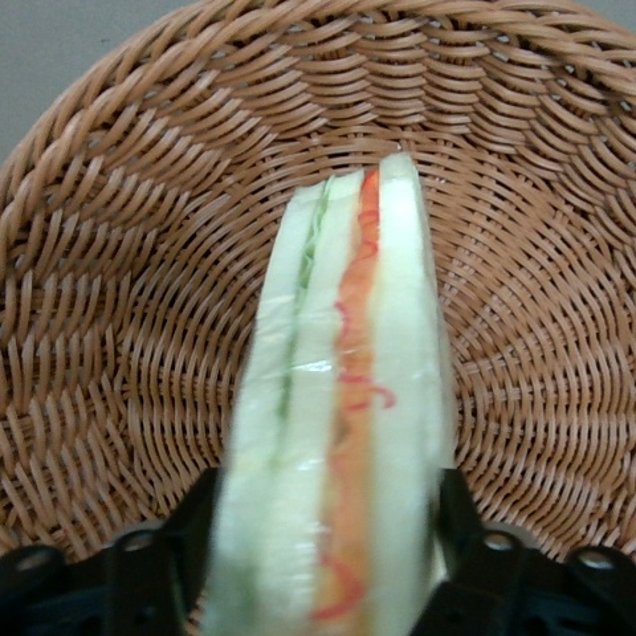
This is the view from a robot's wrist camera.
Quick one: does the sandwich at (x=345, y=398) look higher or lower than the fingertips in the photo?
In the photo, the sandwich at (x=345, y=398) appears higher than the fingertips.

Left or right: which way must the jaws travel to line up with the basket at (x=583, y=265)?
The basket at (x=583, y=265)? right.

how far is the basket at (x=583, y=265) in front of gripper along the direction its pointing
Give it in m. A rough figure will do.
0.05m.

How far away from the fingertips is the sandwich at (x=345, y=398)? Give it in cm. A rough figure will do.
I'd put it at 4cm.

